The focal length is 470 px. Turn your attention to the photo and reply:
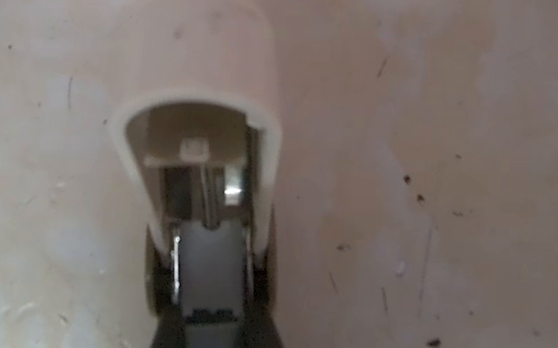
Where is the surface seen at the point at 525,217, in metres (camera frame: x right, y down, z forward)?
(0.060, 0.008, 0.133)

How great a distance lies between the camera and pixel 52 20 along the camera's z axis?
0.112 meters

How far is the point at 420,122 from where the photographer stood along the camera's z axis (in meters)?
0.127

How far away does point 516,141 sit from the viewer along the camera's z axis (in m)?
0.130

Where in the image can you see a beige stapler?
(202,65)

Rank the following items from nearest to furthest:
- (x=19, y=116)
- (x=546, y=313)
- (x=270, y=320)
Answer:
(x=270, y=320) → (x=19, y=116) → (x=546, y=313)

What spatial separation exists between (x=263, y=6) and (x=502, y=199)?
0.246 feet

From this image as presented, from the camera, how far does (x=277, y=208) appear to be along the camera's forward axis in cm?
12.6

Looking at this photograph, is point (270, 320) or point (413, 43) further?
point (413, 43)

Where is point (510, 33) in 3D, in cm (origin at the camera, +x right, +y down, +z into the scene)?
(5.8, -3.5, 12.6)

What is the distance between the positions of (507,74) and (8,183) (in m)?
0.132

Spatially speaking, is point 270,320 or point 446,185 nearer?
point 270,320

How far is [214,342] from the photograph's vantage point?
8.9cm

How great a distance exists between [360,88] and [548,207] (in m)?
0.054

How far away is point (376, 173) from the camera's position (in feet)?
0.418

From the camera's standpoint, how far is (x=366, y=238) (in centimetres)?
13.0

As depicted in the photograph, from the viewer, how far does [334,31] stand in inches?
4.77

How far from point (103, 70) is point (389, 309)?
92 millimetres
